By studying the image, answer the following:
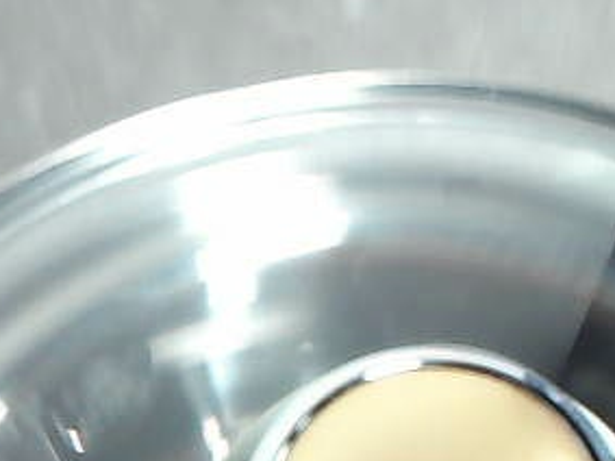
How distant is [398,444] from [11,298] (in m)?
0.116

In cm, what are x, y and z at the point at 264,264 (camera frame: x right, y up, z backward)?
(-0.9, -0.7, -20.8)

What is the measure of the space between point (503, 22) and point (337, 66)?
8.5 cm

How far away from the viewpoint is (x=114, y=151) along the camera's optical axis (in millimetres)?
208

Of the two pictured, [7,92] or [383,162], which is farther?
[7,92]

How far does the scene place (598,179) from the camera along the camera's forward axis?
20.3 centimetres

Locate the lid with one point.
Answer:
(116, 362)

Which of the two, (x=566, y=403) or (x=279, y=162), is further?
(x=279, y=162)

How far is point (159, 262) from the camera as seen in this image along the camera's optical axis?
0.673ft

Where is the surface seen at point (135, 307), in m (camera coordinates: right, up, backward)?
(-0.034, -0.016, -0.203)

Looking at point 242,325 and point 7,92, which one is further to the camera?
point 7,92

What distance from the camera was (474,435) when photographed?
103 millimetres

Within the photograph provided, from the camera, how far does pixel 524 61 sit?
18.19 inches

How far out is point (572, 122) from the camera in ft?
0.685

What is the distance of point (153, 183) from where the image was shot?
20.8 cm

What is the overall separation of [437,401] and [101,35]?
40.8 centimetres

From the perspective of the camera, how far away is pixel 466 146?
20.8 centimetres

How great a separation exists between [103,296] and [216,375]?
2.7cm
